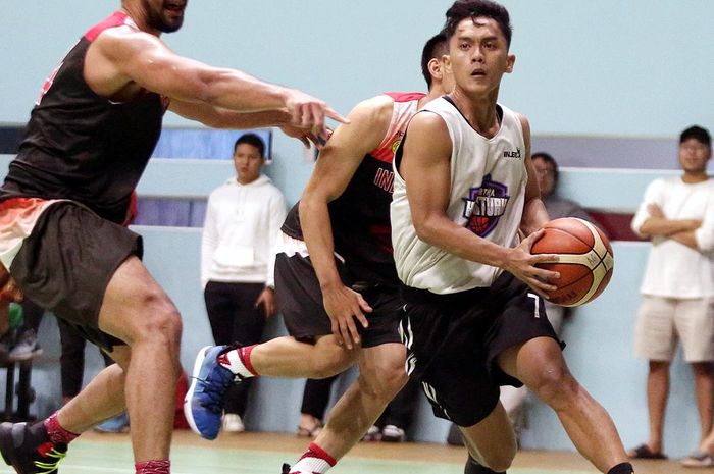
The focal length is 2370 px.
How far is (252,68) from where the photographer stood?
17.9 meters

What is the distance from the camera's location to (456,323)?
8.17 meters

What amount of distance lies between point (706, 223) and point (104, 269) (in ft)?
25.7

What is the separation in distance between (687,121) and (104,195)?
8.44 m

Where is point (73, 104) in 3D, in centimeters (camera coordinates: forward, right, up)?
(797, -95, 45)

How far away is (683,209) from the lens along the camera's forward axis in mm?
15075

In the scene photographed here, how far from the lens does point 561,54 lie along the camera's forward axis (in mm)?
16555

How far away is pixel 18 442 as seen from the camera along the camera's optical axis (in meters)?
9.32

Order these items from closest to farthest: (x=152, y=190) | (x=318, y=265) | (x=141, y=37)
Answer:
1. (x=141, y=37)
2. (x=318, y=265)
3. (x=152, y=190)

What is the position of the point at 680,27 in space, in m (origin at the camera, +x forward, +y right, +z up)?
(16.06, 2.19, 1.42)

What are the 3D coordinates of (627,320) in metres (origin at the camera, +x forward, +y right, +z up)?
(16.07, 1.83, -0.57)

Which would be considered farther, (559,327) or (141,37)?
(559,327)

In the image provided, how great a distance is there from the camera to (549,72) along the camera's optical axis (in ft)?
54.5

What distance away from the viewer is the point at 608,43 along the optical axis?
53.6 ft

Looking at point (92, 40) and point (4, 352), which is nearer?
point (92, 40)

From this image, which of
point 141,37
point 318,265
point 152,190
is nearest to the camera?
point 141,37

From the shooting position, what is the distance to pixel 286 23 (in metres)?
17.8

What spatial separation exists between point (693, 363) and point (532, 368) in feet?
25.0

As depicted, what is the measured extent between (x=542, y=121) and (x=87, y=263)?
925cm

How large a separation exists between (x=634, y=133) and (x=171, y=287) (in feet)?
13.2

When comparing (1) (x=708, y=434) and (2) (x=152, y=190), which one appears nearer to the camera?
(1) (x=708, y=434)

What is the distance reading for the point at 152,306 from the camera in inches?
295

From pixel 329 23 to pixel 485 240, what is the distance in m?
10.1
